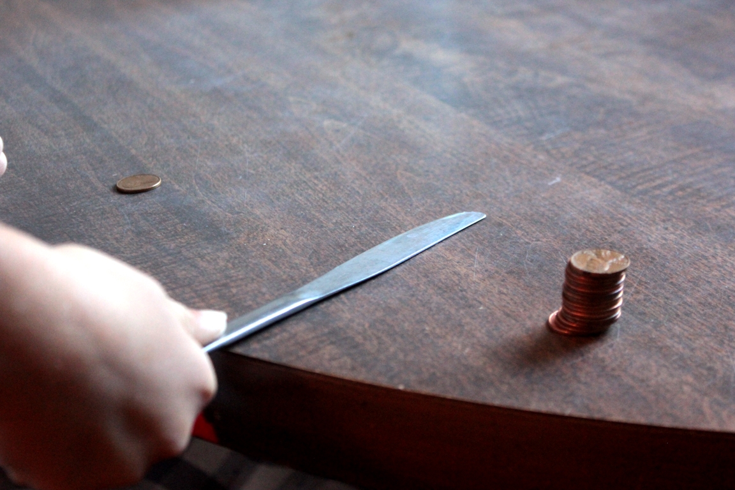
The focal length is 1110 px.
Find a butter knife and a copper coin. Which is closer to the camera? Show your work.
Butter knife: pixel (347, 274), depth ≈ 36.6 cm
Copper coin: pixel (600, 261), depth ≈ 33.1 cm
Compare the depths: 33.1 < 36.6
Closer: copper coin
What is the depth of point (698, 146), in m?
0.47
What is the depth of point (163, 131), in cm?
48.9
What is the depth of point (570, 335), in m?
0.34
